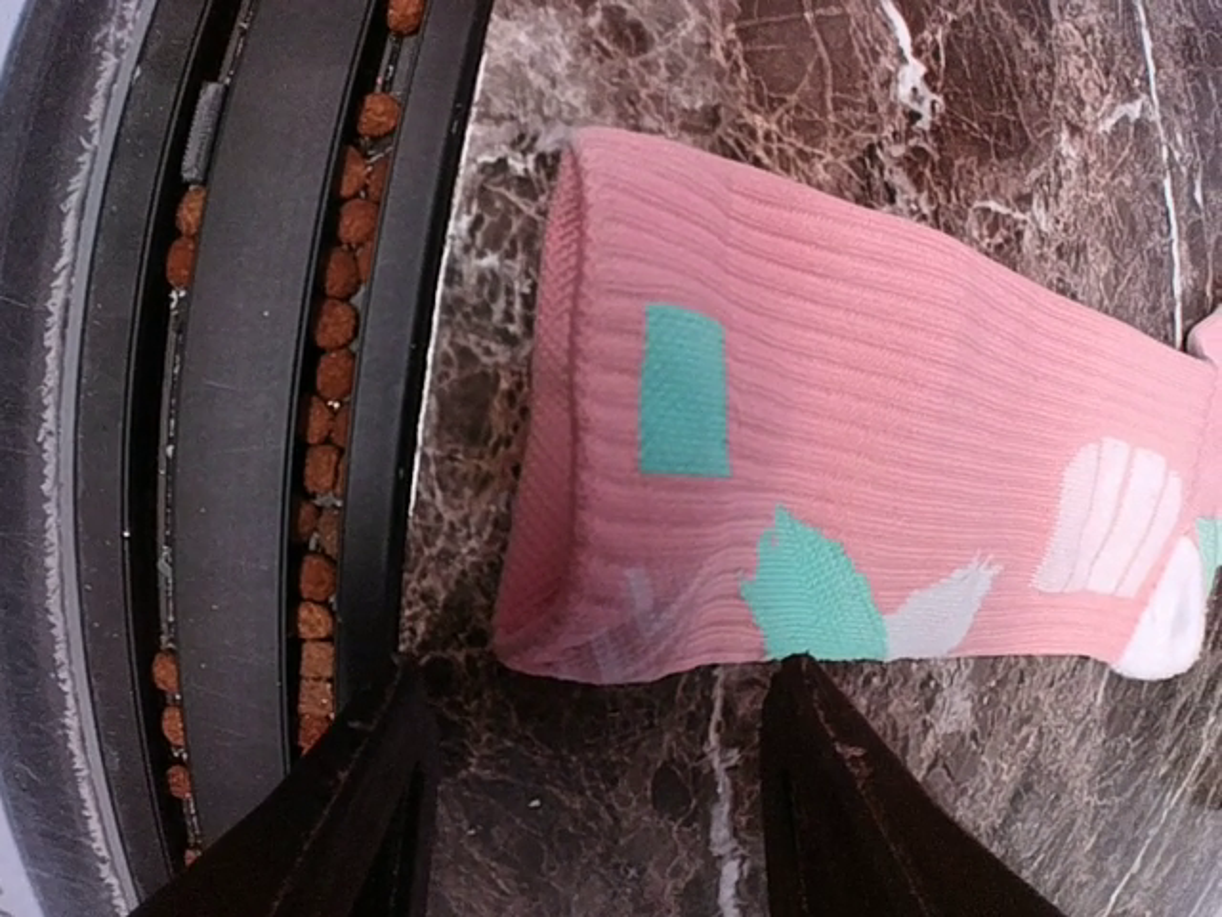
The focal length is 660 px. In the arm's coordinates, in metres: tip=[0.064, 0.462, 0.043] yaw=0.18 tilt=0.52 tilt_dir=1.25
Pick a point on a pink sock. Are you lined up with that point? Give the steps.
Pink sock: at (829, 438)
Where the gripper would land: (553, 609)
Offset right in the picture ~ 0.046 m
Offset up in the picture ~ 0.029 m
Picture right, in the arm's axes = (cos(yaw), sin(yaw)) = (cos(0.18), sin(0.18)) = (0.984, 0.179)
Picture up, in the arm's axes = (-sin(yaw), cos(yaw)) = (-0.179, 0.984)
Move = offset right * picture right + offset up * picture up = 0.046 * (0.984, 0.179) + 0.029 * (-0.179, 0.984) = (0.040, 0.037) m
Goal = tip + move = (0.064, 0.462) + (0.040, 0.037) = (0.104, 0.499) m
Distance to move = sqrt(0.040**2 + 0.037**2) = 0.054 m
Lined up (within 0.02 m)? 0.054 >= 0.02, so no
